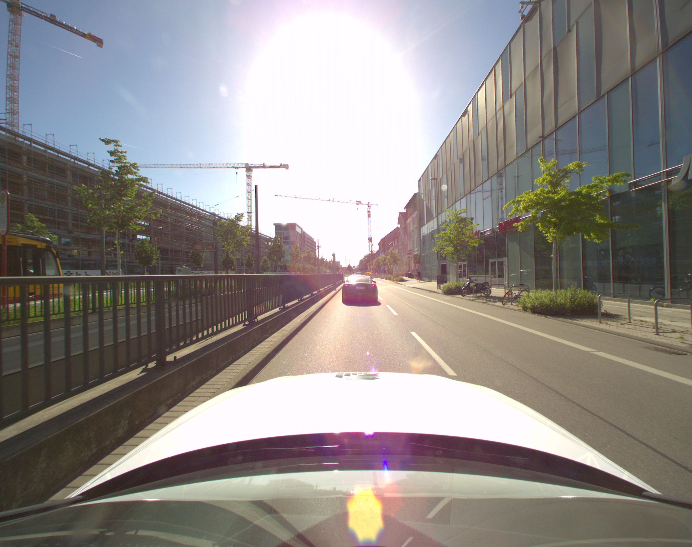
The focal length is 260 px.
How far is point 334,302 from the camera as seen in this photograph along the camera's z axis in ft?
46.5

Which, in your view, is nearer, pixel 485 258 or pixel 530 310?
pixel 530 310

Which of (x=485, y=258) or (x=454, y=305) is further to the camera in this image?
(x=485, y=258)

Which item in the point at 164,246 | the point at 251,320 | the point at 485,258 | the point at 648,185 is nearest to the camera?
the point at 251,320

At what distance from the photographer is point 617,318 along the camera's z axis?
809 centimetres

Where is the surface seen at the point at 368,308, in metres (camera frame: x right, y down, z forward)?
(0.98, 1.52, 11.43)

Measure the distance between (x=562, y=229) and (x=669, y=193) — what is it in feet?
22.5

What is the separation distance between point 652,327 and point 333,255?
74.0 ft

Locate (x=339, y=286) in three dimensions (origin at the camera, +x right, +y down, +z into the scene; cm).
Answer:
(-63, 136, 2800)

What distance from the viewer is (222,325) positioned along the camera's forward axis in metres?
4.33

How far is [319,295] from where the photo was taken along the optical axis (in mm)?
13926

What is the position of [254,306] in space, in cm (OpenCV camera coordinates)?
(-192, 69, 559)

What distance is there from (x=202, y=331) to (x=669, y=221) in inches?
585

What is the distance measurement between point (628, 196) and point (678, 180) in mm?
1792

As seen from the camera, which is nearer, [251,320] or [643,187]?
[251,320]

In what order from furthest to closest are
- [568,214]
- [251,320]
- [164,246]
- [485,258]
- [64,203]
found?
1. [164,246]
2. [64,203]
3. [485,258]
4. [568,214]
5. [251,320]

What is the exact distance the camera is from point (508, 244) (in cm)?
1929

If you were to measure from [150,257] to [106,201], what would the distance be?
82.1ft

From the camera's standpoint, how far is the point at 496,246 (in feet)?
68.0

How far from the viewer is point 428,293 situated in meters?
20.8

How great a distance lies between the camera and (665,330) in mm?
6435

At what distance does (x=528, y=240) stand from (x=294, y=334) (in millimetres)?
17188

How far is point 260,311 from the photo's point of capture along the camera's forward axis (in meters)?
5.94
